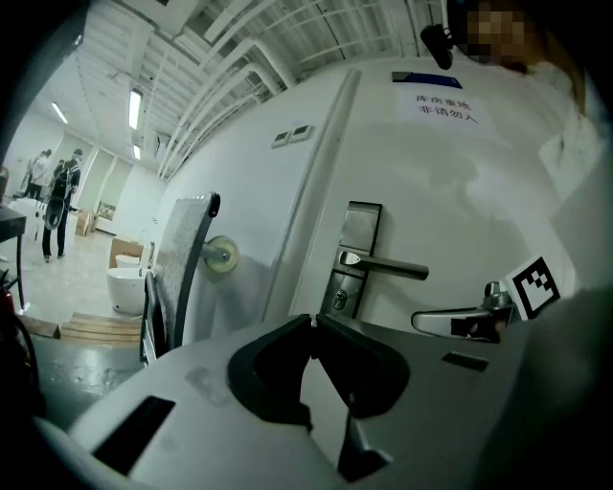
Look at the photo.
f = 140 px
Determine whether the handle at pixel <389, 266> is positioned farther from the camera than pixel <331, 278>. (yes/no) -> no
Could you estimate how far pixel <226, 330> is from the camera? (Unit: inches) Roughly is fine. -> 18 in
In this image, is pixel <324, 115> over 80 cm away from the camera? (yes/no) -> no
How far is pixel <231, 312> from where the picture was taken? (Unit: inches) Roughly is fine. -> 18 in
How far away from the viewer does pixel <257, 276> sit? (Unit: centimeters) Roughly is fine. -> 44 cm
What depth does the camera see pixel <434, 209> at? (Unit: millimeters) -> 223 mm
